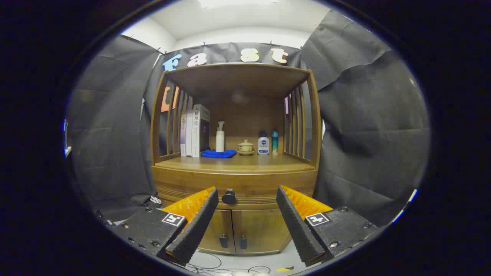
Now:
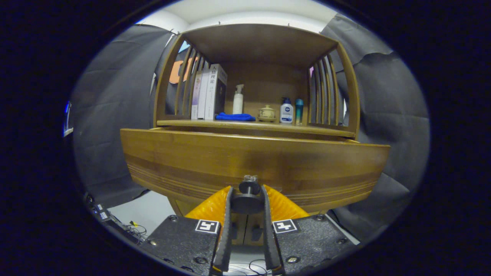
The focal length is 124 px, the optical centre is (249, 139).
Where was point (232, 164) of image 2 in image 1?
[223, 185]
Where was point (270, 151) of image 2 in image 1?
[238, 180]
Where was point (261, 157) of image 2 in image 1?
[235, 182]
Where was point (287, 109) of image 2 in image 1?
[263, 142]
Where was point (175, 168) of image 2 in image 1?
[196, 188]
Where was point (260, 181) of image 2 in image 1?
[235, 192]
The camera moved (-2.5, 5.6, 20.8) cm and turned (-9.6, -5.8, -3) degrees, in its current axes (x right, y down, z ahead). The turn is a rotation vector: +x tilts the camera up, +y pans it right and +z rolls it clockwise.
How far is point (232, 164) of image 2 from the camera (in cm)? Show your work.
In image 1: (223, 185)
Lens distortion: too large to triangulate
Estimated depth ~ 14.5 cm
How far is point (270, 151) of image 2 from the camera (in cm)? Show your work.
In image 1: (238, 180)
Lens distortion: too large to triangulate
Estimated depth ~ 13.9 cm
